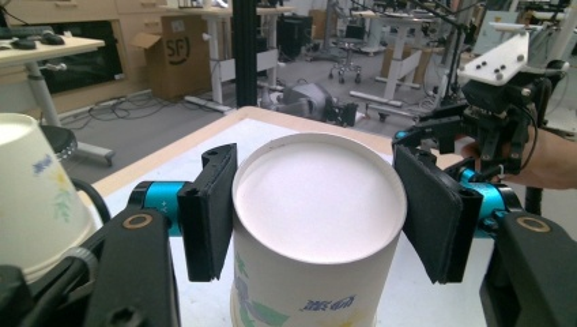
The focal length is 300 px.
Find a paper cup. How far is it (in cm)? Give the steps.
Location: (319, 199)
Endpoints: (234, 229), (398, 231)
Apparent span = sqrt((398 - 234)^2 + (231 - 229)^2) = 164 px
Actual span ≈ 4.3 cm
Depth = focal length * actual span / apparent span = 300 * 4.3 / 164 = 7.9 cm
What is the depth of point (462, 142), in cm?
37.7
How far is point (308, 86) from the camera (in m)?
2.19
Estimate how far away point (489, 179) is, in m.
0.28
